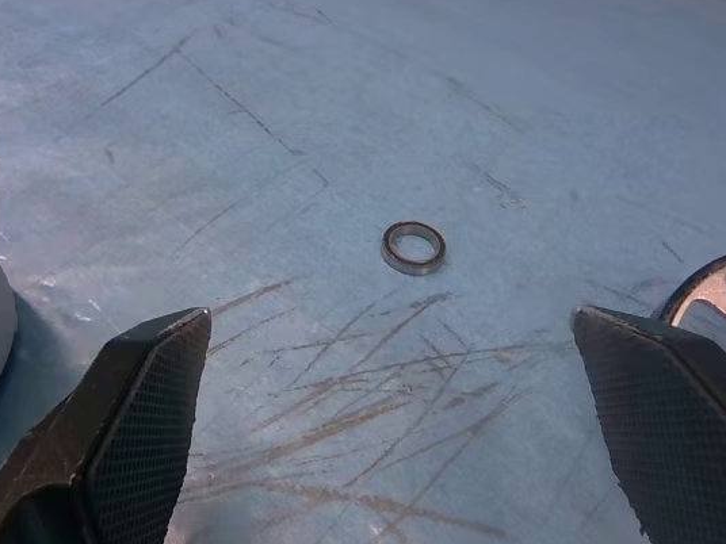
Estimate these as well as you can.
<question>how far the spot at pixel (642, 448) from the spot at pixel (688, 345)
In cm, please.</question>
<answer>1.7cm.</answer>
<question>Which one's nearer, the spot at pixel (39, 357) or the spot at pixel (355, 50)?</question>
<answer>The spot at pixel (39, 357).</answer>
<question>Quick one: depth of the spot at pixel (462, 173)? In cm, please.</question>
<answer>20.6cm.</answer>
